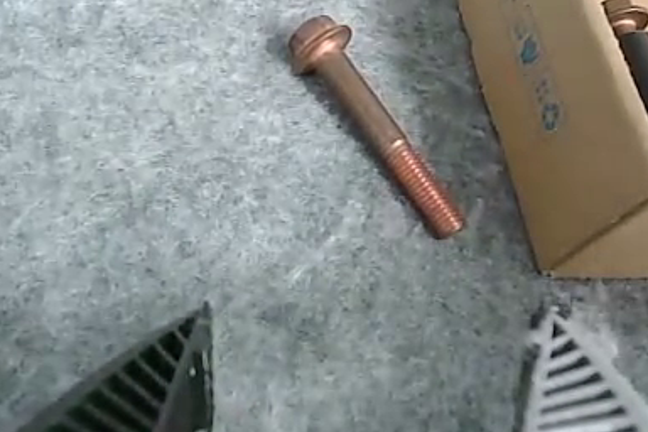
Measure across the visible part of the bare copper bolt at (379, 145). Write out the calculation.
Physical span ≈ 7.6 cm
Endpoints: (305, 21), (432, 234)
Span in the image = √((432 − 305)² + (234 − 21)²) = 248 px
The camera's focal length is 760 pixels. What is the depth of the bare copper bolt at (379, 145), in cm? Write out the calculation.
Depth = focal length × physical span / span in the image = 760 × 7.6 / 248 = 23.3 cm
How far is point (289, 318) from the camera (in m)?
0.197
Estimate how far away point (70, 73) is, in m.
0.224
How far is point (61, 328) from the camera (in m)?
0.181
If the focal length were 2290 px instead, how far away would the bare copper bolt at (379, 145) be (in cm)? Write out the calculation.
Depth = focal length × physical span / span in the image = 2290 × 7.6 / 248 = 70.2 cm
